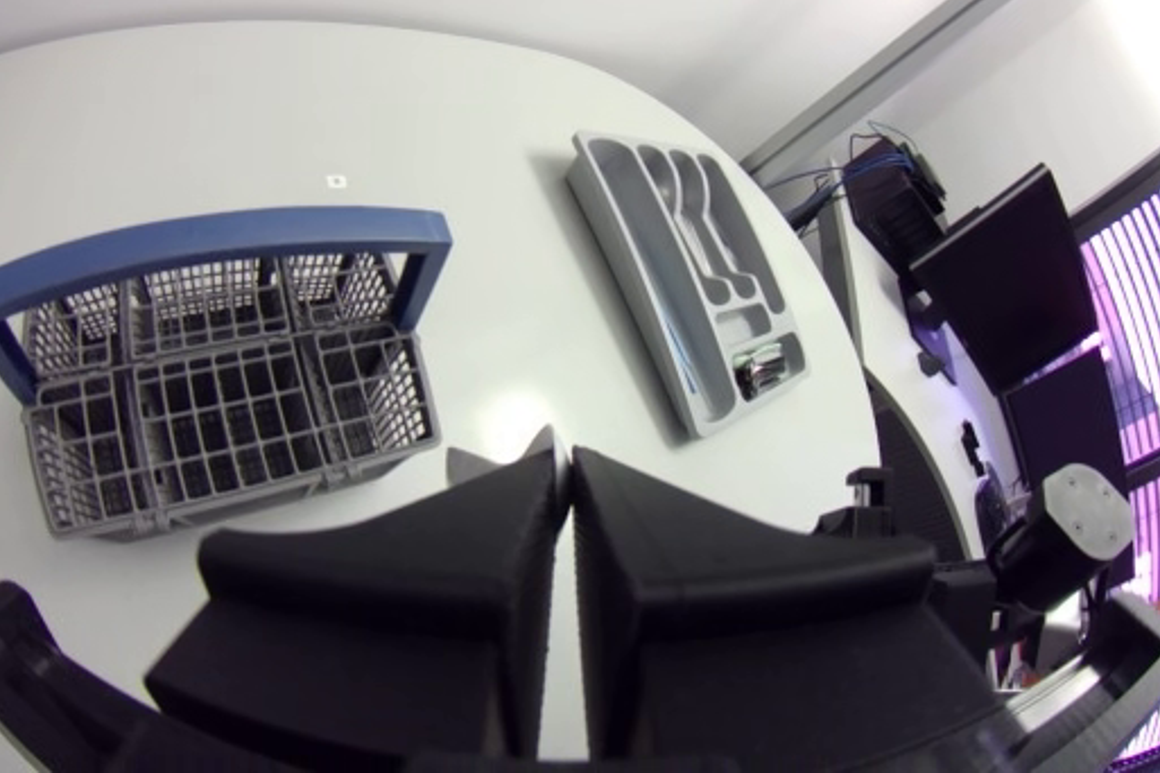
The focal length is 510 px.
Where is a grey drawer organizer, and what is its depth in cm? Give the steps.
Location: (720, 306)
Edge pixels: (630, 139), (755, 405)
Size in pixels = √((755 - 630)² + (405 - 139)²) = 294 px
Real size ≈ 35.9 cm
Distance from the camera = focal length × real size / size in pixels = 510 × 35.9 / 294 = 62.3 cm
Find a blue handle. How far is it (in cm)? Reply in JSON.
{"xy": [234, 229], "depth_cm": 14.2}
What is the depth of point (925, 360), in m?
1.083
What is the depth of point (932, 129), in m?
1.609
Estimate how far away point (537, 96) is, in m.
0.642
